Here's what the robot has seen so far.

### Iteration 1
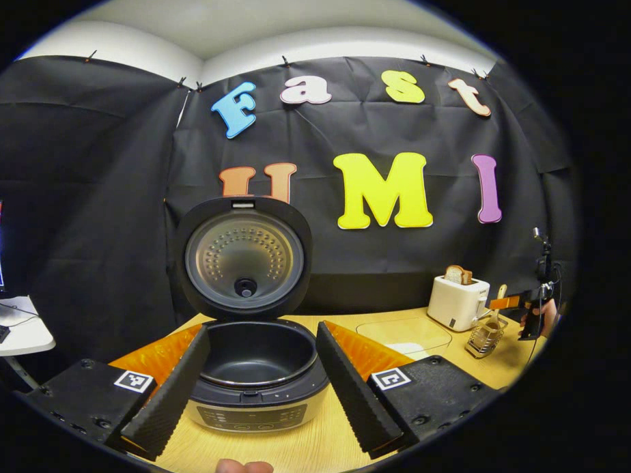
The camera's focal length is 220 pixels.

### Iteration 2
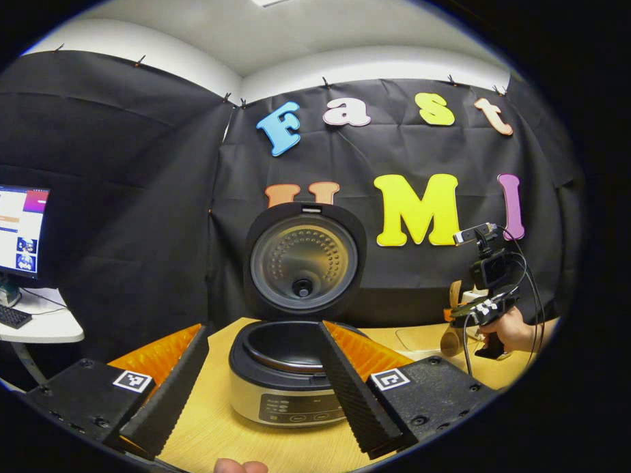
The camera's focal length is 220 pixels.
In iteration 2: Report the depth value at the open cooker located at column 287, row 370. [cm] 18.7 cm
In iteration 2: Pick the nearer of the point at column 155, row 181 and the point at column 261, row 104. The point at column 155, row 181
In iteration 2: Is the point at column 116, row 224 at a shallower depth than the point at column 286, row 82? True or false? True
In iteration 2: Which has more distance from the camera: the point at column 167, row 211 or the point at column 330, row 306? The point at column 167, row 211
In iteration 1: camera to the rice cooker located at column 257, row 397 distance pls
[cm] 15.3 cm
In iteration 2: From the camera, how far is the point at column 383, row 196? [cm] 74.2 cm
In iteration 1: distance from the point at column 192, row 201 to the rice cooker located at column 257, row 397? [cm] 82.6 cm
